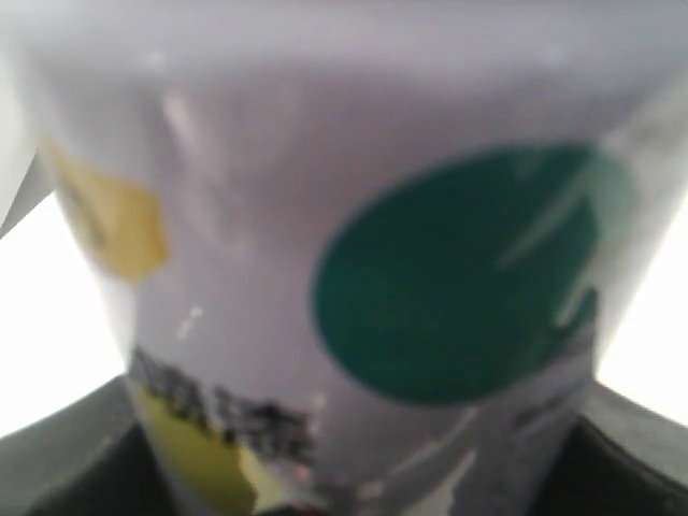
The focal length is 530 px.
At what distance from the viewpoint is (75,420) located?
7.8 cm

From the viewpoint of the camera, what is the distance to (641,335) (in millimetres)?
209

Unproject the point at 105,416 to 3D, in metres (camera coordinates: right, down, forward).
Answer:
(-0.035, 0.027, 0.079)

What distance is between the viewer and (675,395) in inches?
7.71

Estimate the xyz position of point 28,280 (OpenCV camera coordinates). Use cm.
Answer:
(-23.7, 3.5, 40.4)

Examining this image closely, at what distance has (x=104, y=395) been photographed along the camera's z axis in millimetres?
86

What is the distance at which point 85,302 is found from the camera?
0.366 m

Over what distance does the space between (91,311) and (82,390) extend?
5.5 centimetres

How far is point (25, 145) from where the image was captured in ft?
2.192

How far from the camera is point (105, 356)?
0.333 m

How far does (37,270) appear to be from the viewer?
1.332 ft

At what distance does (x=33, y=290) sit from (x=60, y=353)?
71mm

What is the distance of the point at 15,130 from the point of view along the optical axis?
65.1cm

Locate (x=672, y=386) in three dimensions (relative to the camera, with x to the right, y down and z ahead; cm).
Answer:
(12.2, 5.6, 19.7)
